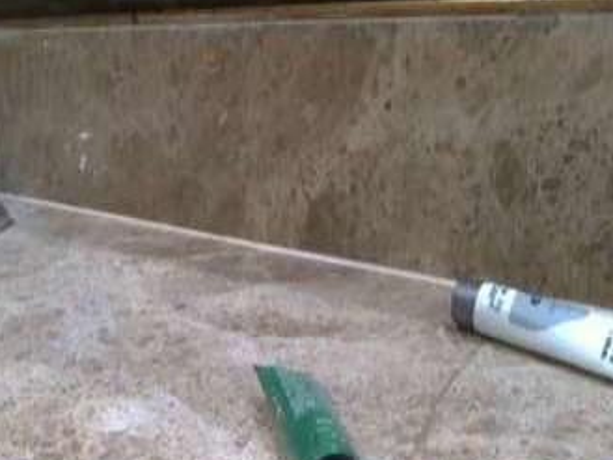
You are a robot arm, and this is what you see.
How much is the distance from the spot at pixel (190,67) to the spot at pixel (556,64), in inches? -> 9.8
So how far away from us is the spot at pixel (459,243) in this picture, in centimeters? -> 37.3
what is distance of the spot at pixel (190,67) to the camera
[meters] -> 0.453
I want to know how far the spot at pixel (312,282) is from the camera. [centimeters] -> 39.4
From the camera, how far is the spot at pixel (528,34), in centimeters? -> 33.8
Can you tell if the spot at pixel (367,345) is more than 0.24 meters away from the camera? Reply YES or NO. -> YES.
